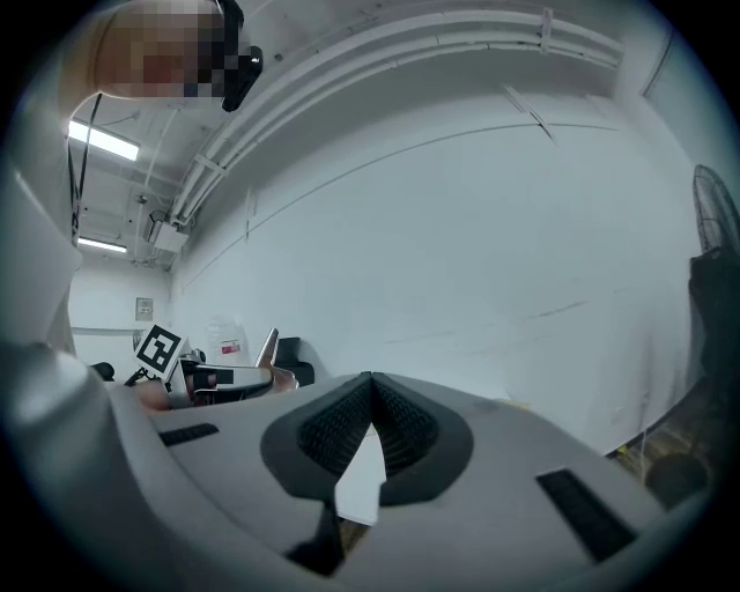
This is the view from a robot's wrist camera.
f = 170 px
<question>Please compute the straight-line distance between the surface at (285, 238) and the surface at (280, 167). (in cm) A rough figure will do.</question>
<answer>84 cm</answer>
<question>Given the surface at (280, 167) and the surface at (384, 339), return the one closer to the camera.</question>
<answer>the surface at (384, 339)</answer>
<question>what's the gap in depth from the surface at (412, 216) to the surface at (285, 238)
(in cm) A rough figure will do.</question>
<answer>33 cm</answer>
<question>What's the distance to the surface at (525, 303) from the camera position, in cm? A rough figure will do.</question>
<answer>60 cm</answer>
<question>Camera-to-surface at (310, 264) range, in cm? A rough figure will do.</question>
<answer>104 cm</answer>
